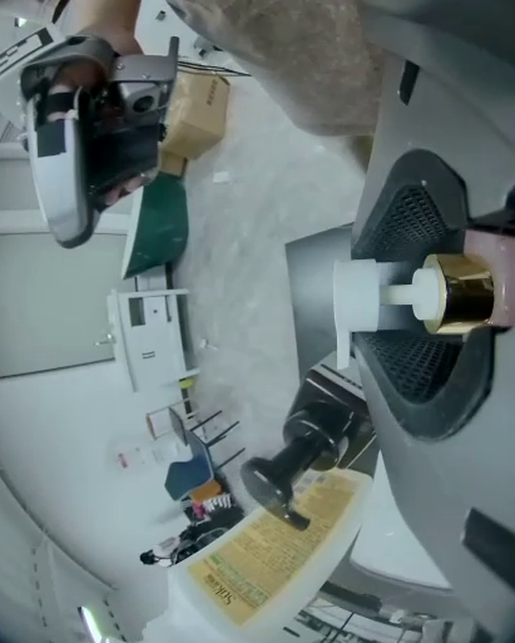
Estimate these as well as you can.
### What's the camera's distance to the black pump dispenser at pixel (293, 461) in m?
0.10 meters

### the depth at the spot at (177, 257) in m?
2.21 meters

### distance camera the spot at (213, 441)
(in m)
1.66 meters

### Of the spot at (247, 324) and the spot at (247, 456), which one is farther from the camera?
the spot at (247, 456)

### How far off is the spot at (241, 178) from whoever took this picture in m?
1.29 meters

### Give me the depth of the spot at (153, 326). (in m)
1.93 meters

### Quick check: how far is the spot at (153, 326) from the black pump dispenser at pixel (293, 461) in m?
2.16 meters

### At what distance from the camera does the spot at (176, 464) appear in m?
1.71 meters

